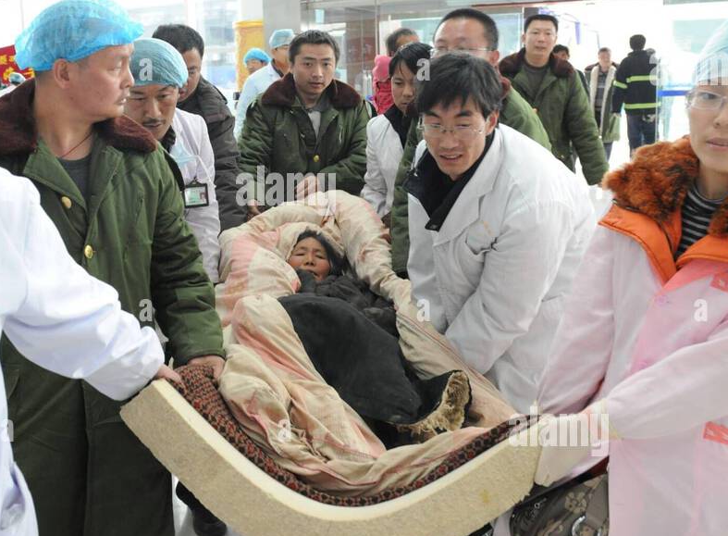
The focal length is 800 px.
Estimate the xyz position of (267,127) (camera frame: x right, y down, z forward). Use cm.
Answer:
(-50, -73, 410)

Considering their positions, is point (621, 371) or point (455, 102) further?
point (455, 102)

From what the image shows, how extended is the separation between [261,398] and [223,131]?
1999 millimetres

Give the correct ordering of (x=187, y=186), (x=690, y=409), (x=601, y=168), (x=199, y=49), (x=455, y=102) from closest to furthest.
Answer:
1. (x=690, y=409)
2. (x=455, y=102)
3. (x=187, y=186)
4. (x=199, y=49)
5. (x=601, y=168)

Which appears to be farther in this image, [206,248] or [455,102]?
[206,248]

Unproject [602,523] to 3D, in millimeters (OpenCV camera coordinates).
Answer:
(500, 538, 1784)

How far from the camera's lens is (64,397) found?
1.69m

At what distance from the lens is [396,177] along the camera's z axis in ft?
11.4

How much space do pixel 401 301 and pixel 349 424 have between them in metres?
0.78

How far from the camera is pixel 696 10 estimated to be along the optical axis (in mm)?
8470

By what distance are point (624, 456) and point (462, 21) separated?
7.16 ft

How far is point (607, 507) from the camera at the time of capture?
179cm

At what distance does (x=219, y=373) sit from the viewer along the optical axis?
2.05 metres

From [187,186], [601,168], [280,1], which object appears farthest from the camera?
[280,1]

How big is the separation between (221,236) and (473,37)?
1.39m

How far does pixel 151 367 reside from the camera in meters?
1.44

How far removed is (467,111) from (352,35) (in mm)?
7560

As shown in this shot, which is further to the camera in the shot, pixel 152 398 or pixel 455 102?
pixel 455 102

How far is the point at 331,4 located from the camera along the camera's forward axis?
948 centimetres

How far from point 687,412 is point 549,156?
1244mm

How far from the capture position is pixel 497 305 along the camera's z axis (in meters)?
2.48

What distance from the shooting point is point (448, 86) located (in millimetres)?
2292

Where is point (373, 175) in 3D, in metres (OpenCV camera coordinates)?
(0.04, -0.46, 3.97)
